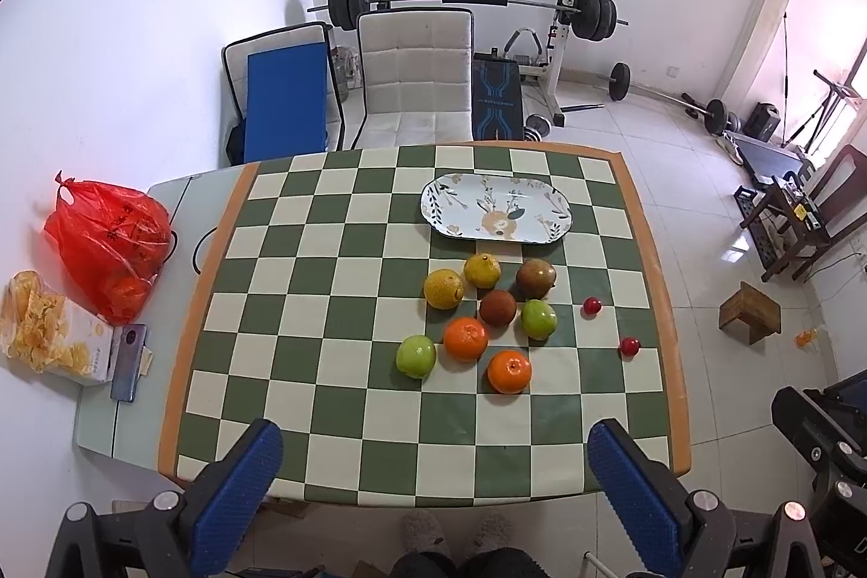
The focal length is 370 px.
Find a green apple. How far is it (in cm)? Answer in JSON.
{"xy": [416, 356], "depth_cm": 51.5}
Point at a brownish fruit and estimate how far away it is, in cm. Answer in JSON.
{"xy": [496, 307], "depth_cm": 53.8}
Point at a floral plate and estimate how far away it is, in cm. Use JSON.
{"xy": [473, 206], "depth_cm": 67.2}
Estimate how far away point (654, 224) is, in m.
1.587
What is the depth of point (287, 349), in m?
0.564
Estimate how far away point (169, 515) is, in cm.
6.3
